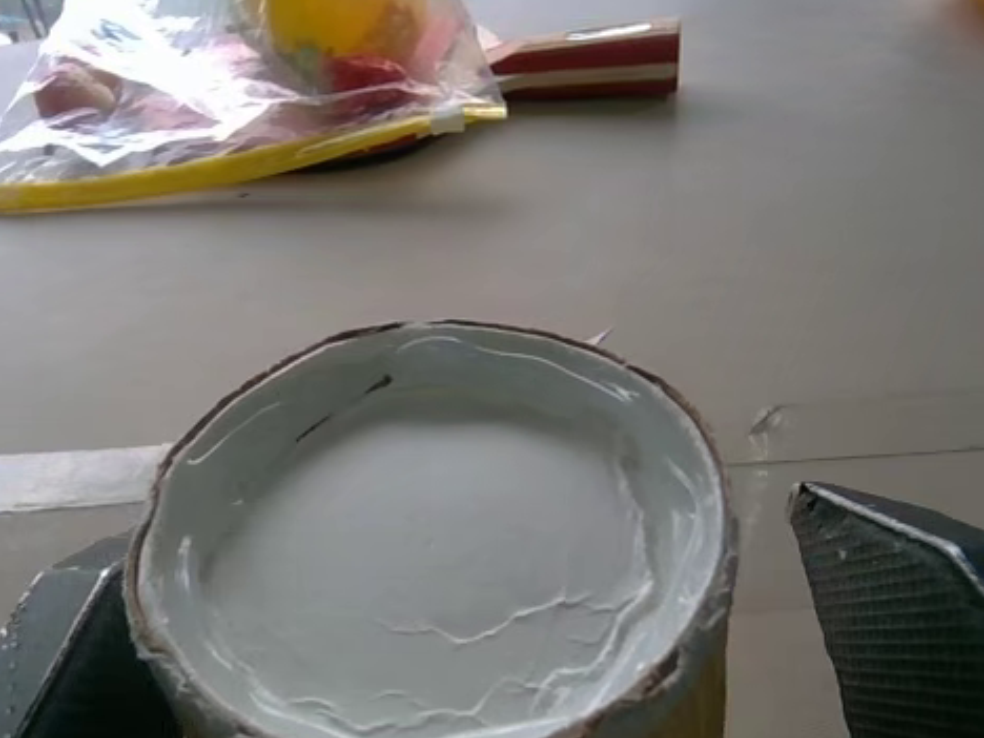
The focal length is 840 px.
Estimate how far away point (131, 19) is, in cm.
37.5
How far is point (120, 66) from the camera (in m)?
0.354
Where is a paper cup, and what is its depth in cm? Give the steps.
Position in the image: (434, 560)
Endpoints: (146, 657), (722, 657)
Size in pixels = 722 - 146 = 576 px
Real size ≈ 4.6 cm
Depth = focal length * real size / size in pixels = 840 * 4.6 / 576 = 6.7 cm
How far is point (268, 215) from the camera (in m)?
0.308
